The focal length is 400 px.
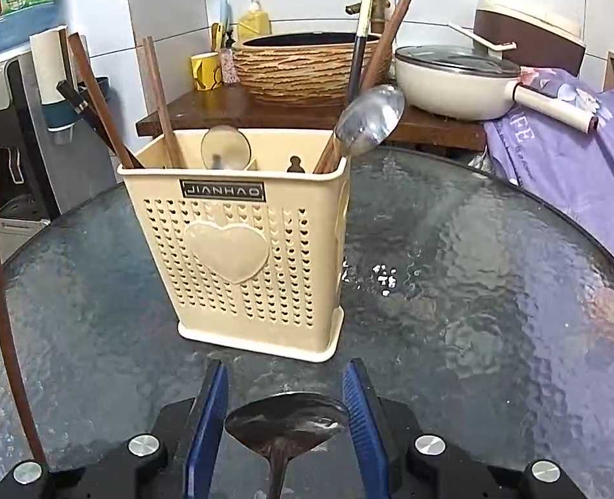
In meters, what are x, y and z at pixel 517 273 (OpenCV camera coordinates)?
(0.218, 0.023, 0.371)

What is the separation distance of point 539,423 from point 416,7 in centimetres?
111.4

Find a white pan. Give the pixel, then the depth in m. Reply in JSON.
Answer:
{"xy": [460, 89], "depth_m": 0.683}

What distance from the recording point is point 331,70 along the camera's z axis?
29.91 inches

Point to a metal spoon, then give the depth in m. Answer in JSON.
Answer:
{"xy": [282, 432], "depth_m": 0.119}

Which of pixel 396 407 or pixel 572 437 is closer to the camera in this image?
pixel 396 407

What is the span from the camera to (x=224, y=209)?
0.750ft

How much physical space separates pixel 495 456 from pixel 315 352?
0.507 feet

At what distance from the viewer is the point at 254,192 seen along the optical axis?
21.6 centimetres

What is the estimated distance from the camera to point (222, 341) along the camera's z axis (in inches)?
12.17

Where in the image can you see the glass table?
(511,315)

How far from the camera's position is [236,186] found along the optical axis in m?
0.216

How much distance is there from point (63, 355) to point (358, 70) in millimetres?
330

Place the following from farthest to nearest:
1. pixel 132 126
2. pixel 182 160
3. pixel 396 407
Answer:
pixel 132 126, pixel 182 160, pixel 396 407

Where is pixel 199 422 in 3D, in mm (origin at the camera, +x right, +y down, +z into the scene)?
(-25, 40, 85)

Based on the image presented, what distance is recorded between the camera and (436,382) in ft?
0.904

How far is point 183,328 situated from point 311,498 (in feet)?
0.581

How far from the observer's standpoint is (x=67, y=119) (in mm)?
735

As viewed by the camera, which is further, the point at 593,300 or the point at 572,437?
the point at 593,300

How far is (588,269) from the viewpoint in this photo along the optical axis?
0.369 meters
